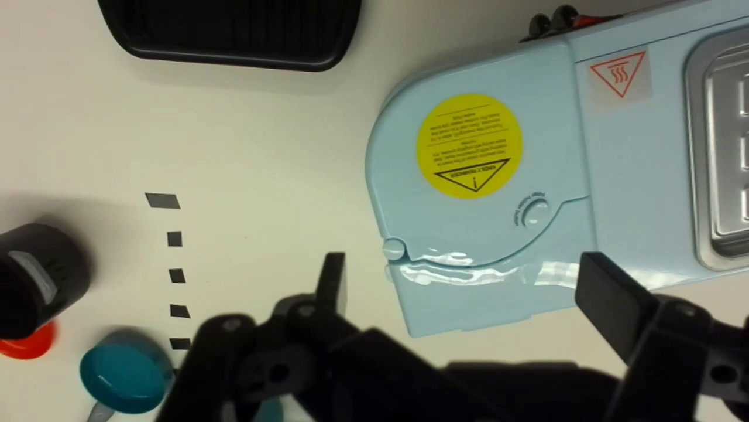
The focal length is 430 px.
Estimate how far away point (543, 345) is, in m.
0.554
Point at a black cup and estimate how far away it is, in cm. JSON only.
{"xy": [41, 282], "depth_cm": 46.2}
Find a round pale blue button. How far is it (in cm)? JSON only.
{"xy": [535, 213], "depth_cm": 27.2}
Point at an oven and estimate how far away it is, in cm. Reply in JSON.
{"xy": [620, 141], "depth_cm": 26.2}
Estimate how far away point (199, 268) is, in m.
0.538
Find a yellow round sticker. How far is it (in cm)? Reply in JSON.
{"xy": [469, 147], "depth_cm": 26.3}
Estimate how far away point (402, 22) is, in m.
0.438
